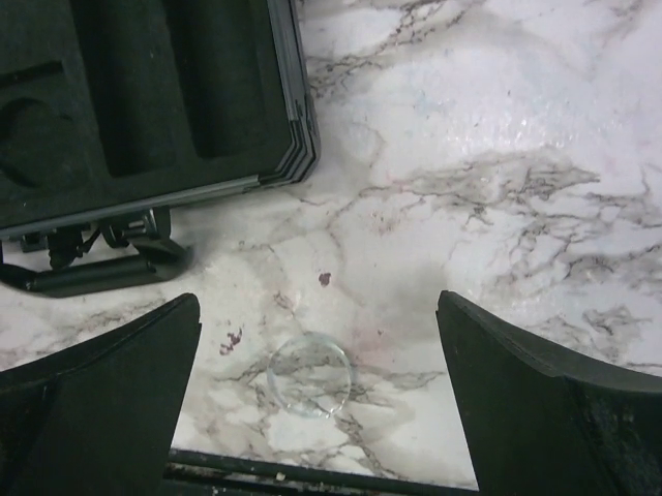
- the spot at (380,405) depth from viewpoint: 273 mm
- the spot at (179,75) depth from viewpoint: 202 mm
- the spot at (59,225) depth from viewpoint: 226 mm
- the spot at (609,475) depth from viewpoint: 60 mm
- the spot at (62,304) depth from viewpoint: 305 mm
- the spot at (433,271) depth from viewpoint: 252 mm
- the spot at (585,130) range from camera: 225 mm
- Distance (the spot at (433,271), the spot at (380,405)): 99 mm
